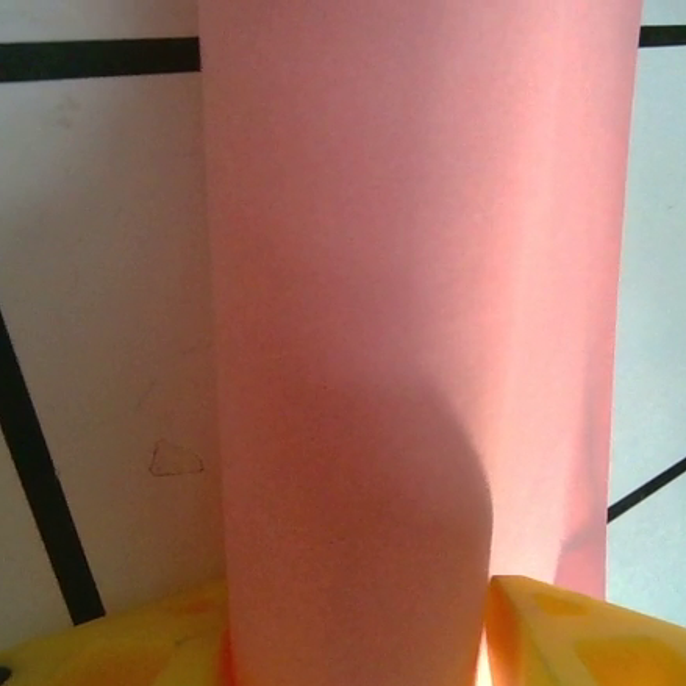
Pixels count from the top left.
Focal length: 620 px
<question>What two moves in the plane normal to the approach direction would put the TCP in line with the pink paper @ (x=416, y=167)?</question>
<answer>0.5 cm to the right, then 6.2 cm up</answer>
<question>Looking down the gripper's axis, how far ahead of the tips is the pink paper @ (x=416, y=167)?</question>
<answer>around 0.7 cm</answer>
